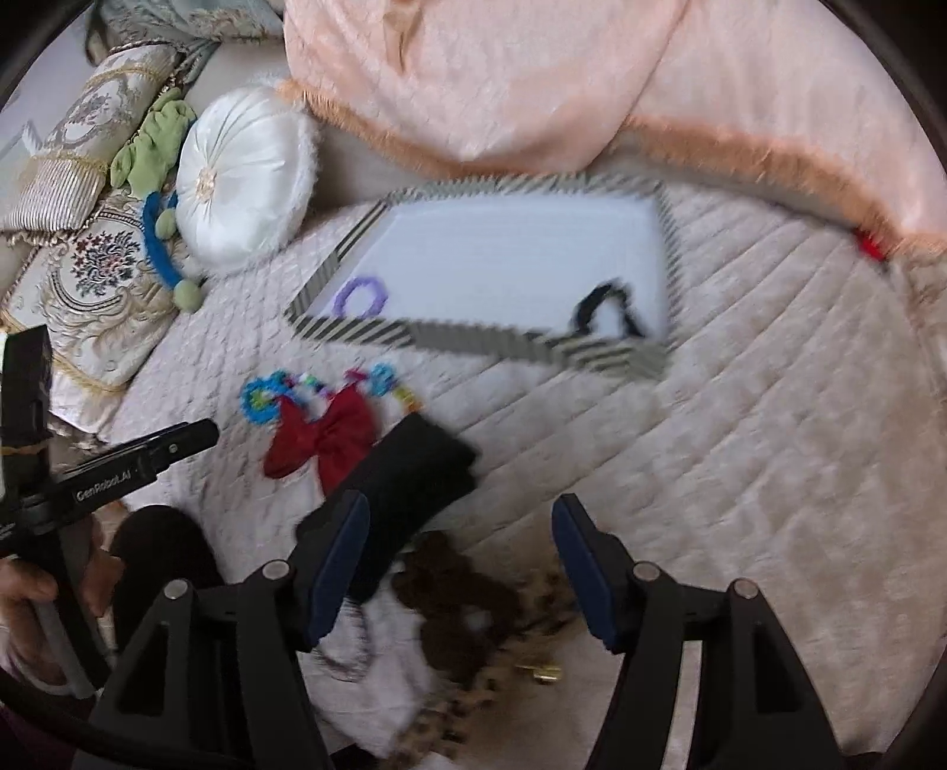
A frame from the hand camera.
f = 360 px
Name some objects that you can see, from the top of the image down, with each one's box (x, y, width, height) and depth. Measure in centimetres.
round white pillow: [176, 85, 141, 189]; 40.9 cm
purple hair tie: [333, 276, 55, 43]; 33.3 cm
black hair tie: [574, 279, 72, 59]; 23.7 cm
colorful bead bracelet: [240, 362, 181, 63]; 29.3 cm
red bow: [263, 384, 115, 112]; 23.2 cm
black cloth pouch: [296, 412, 181, 192]; 19.2 cm
brown scrunchie: [392, 531, 130, 153]; 16.2 cm

